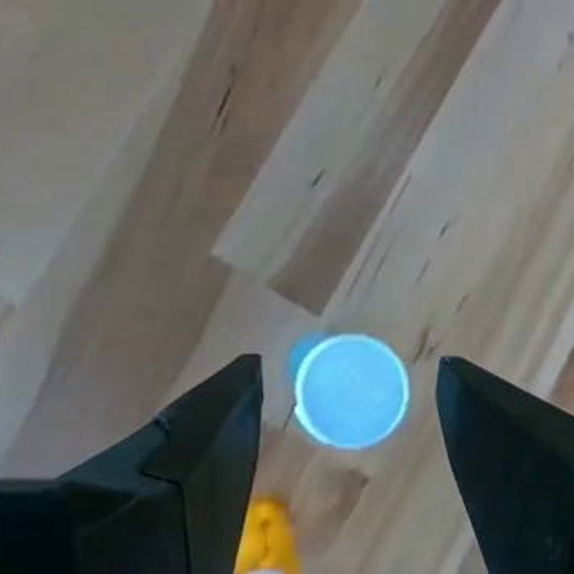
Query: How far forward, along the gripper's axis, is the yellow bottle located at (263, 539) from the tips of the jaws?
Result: 1.5 inches.
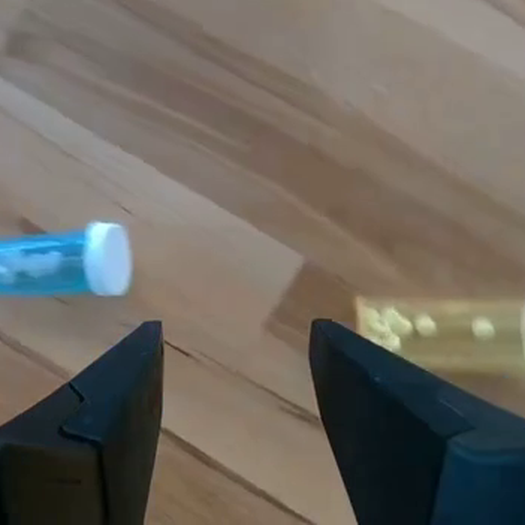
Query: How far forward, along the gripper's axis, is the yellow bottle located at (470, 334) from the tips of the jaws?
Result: 2.1 inches.
